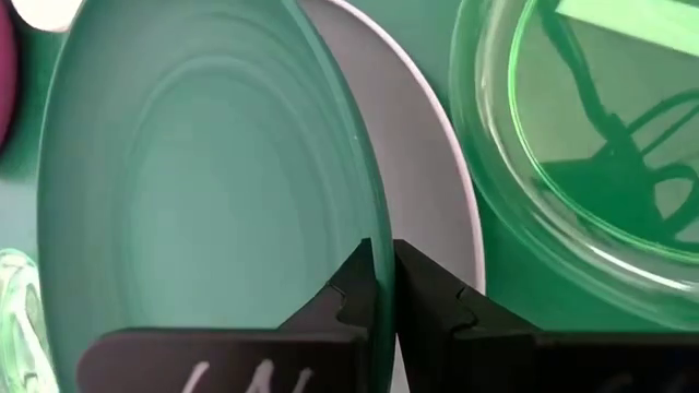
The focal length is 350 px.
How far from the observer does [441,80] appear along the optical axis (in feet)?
0.41

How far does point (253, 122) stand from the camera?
0.441 ft

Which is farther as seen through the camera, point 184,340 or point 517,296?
point 517,296

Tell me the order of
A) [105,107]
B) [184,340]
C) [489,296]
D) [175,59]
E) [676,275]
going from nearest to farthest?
1. [184,340]
2. [676,275]
3. [489,296]
4. [175,59]
5. [105,107]

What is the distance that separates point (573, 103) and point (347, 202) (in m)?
0.08

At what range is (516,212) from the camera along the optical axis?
0.370 ft

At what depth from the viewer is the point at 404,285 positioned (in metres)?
0.08

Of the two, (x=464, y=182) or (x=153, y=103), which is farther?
(x=153, y=103)

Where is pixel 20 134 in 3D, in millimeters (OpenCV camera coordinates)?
(-285, -57, 301)

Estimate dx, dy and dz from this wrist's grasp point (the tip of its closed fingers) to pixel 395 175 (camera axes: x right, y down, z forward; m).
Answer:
(0.006, -0.029, 0.024)

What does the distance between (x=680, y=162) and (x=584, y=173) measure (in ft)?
0.07

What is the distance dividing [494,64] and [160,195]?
0.15 meters

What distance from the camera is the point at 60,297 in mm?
189

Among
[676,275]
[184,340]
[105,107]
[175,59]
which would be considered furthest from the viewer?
[105,107]

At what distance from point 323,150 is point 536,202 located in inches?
2.76

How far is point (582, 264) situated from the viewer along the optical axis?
0.10 m

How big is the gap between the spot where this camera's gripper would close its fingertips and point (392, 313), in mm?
28

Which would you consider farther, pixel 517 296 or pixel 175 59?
pixel 175 59

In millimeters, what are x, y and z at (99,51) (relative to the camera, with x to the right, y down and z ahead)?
(-119, -71, 165)

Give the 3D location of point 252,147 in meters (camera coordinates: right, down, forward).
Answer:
(-0.038, -0.020, 0.136)

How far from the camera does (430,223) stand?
0.13 meters

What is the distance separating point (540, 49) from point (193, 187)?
0.14m

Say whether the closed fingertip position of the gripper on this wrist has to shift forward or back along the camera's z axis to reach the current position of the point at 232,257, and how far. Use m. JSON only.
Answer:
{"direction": "forward", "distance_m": 0.036}

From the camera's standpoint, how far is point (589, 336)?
0.113ft

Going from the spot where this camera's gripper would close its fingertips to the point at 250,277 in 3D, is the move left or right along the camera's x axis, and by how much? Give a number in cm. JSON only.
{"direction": "left", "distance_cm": 5.1}

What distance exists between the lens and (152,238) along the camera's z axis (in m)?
0.17

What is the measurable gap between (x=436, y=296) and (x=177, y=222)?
133mm
